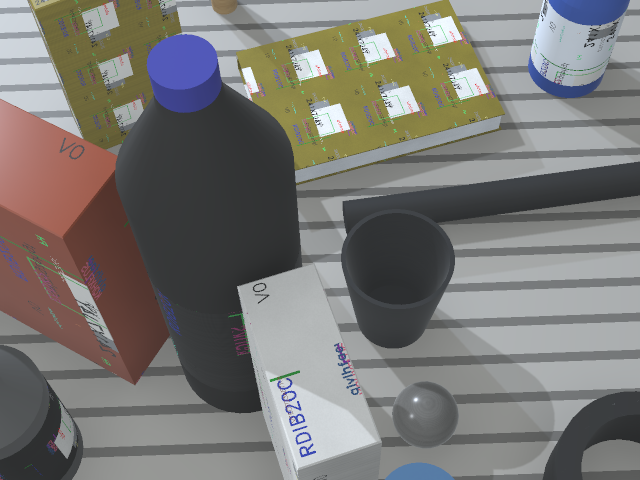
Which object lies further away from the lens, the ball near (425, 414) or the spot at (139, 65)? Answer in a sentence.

As for the ball near (425, 414) and the spot at (139, 65), the farther away is the spot at (139, 65).

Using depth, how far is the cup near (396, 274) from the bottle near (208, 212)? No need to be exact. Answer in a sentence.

A string stretched from the cup near (396, 274) to the bottle near (208, 212) would measure 265 mm.

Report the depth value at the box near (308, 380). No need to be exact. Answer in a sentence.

The picture puts the box near (308, 380) at a depth of 482 mm.

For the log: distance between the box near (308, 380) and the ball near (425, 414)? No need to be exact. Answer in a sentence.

The straight-line distance between the box near (308, 380) and the ball near (425, 414) is 167 mm.

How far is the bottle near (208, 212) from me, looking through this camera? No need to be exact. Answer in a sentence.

The distance between the lens and the bottle near (208, 212) is 463 mm.

